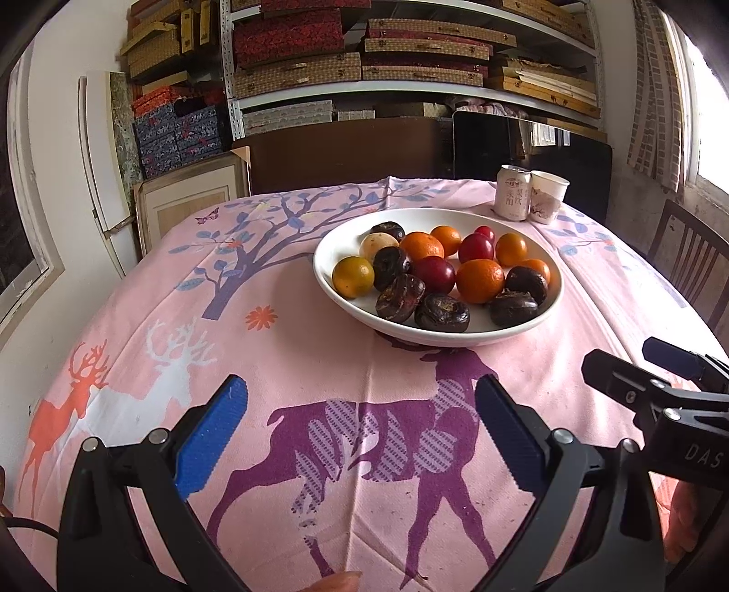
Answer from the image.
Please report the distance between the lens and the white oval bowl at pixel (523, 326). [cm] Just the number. 17.2
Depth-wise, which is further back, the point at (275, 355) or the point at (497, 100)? point at (497, 100)
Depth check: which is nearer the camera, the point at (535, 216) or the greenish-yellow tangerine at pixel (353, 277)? greenish-yellow tangerine at pixel (353, 277)
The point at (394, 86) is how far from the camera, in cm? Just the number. 90.4
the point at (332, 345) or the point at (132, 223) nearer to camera point at (332, 345)
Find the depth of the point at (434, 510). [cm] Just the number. 11.9
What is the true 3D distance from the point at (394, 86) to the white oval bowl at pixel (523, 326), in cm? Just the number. 115.9
